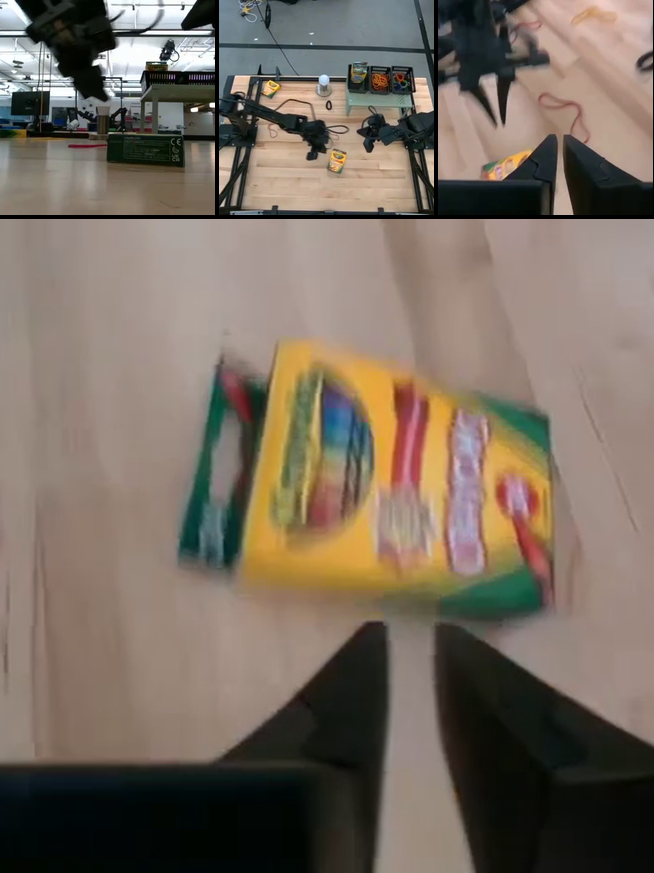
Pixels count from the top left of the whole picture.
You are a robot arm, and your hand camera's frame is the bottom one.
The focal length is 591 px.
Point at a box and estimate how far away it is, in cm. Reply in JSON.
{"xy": [373, 482], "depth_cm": 17.0}
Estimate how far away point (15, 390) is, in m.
0.176
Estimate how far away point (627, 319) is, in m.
0.276
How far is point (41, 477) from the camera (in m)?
0.170
